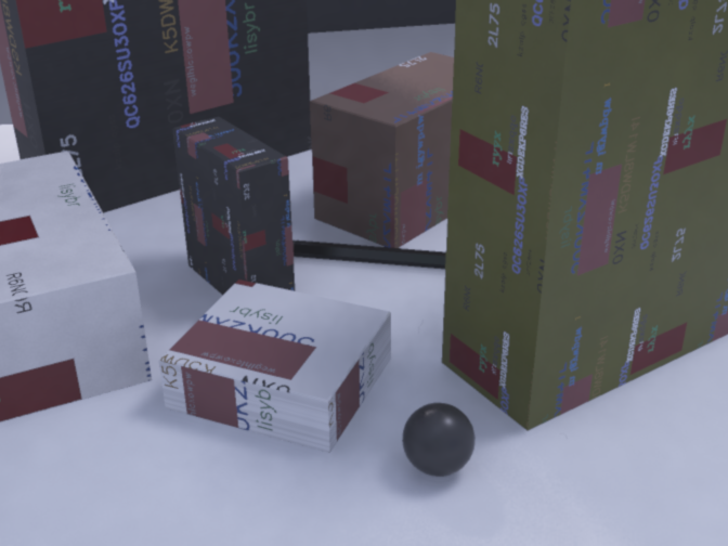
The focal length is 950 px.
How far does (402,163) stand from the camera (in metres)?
0.551

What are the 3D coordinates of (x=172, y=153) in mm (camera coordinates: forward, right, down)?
(636, -128, -80)

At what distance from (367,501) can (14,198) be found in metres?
0.251

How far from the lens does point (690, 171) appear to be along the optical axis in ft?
1.362

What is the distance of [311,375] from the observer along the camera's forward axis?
0.419m

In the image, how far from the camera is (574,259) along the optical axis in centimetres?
39.6

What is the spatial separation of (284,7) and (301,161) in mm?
110

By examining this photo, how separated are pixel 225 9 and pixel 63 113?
0.412 ft

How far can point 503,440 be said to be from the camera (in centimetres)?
42.6

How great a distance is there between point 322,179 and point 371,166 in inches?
1.74

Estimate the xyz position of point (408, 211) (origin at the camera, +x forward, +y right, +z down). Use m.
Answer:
(0.573, 0.027, -0.037)

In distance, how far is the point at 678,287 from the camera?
1.474 feet

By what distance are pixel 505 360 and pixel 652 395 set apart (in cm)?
7.9

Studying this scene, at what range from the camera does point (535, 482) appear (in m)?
0.402

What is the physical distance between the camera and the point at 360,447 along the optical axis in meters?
0.422

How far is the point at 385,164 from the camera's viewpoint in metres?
0.551

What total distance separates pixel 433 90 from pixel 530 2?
0.771 ft

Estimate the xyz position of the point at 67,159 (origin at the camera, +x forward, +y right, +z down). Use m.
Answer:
(0.542, -0.169, -0.065)
